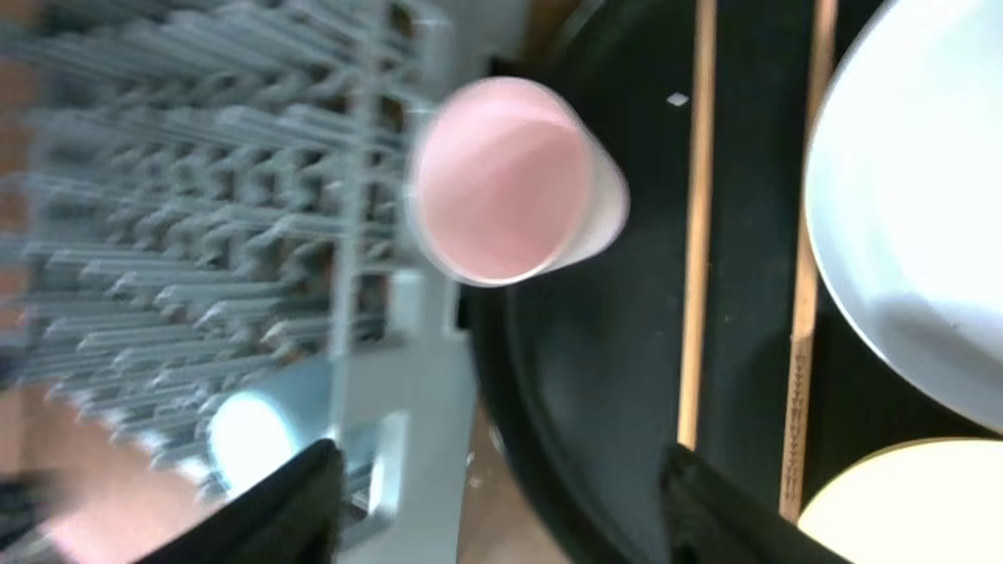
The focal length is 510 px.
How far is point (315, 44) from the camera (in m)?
0.307
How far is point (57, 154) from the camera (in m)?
0.485
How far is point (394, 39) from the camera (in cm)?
21.4
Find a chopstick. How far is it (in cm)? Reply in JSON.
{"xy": [823, 33], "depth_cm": 20.4}
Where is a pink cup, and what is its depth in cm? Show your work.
Pixel: (521, 201)
Edge pixels: (412, 223), (596, 141)
Size in the image = √((596 - 412)² + (223 - 141)²) = 201 px
True size ≈ 8.0 cm
Distance from the camera = focal length × true size / size in the image = 510 × 8.0 / 201 = 20.3 cm
